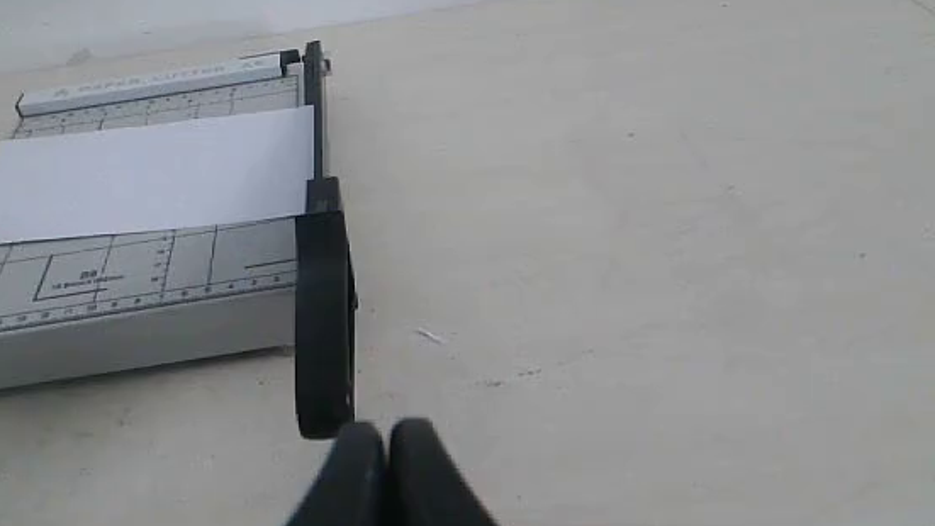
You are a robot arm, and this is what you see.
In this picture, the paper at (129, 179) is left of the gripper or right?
left

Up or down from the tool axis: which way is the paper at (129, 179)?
down

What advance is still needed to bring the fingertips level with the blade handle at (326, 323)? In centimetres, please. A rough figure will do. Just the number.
16

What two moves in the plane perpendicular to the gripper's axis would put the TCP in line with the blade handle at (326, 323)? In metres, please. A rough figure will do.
0.02 to the left, then 0.05 down

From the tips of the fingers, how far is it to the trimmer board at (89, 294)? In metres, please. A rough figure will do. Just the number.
0.29

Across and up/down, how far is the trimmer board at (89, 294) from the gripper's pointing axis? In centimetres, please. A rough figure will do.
13 to the left, then 7 down

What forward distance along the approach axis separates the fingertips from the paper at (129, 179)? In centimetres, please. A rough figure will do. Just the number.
33

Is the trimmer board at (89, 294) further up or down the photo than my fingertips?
up

